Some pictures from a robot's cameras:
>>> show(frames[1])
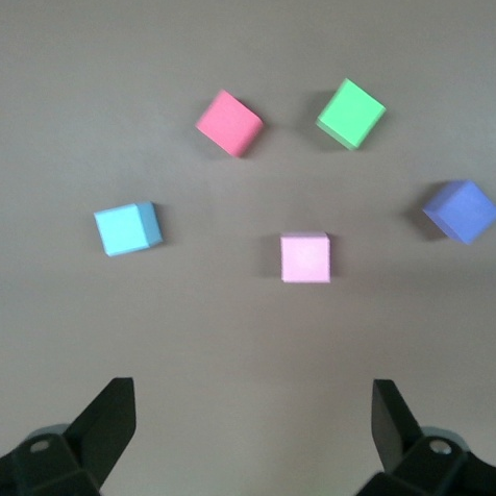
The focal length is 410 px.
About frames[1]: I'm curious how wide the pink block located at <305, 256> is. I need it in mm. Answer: 69 mm
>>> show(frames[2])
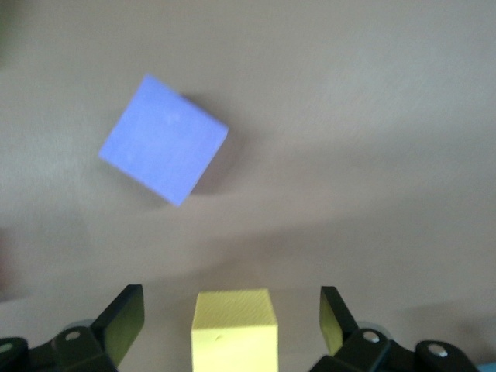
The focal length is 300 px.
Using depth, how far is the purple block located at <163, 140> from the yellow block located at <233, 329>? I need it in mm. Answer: 138 mm
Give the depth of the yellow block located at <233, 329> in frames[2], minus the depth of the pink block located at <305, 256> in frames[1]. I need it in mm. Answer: -333 mm
